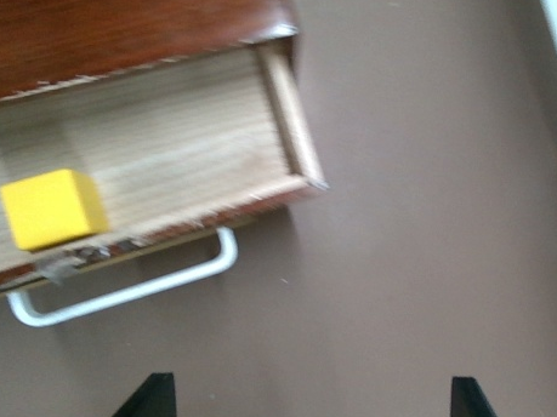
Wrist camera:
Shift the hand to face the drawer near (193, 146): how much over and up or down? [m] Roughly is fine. 0.12 to the left / 0.09 up
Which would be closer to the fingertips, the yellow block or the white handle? yellow block
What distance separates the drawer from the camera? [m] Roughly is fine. 0.40
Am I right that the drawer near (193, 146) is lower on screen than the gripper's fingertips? no
